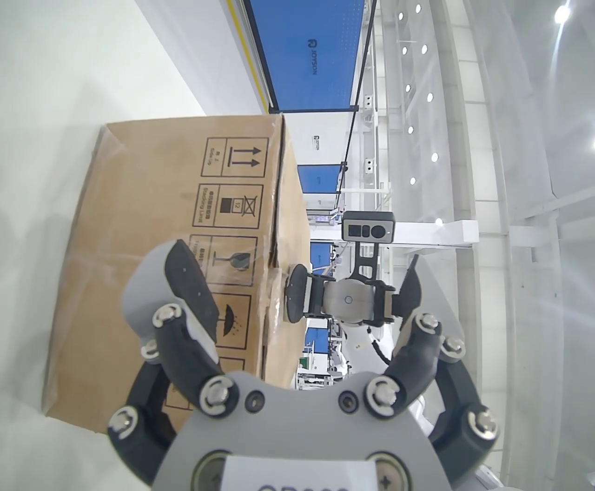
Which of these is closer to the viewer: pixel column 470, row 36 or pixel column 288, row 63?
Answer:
pixel column 288, row 63
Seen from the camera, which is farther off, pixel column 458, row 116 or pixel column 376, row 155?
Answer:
pixel column 376, row 155
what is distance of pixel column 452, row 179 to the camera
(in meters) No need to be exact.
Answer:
5.1m
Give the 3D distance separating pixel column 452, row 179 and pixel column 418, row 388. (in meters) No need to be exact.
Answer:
6.3m
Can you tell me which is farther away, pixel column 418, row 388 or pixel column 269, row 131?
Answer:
pixel column 269, row 131
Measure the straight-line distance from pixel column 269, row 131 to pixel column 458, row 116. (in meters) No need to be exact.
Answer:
7.0m
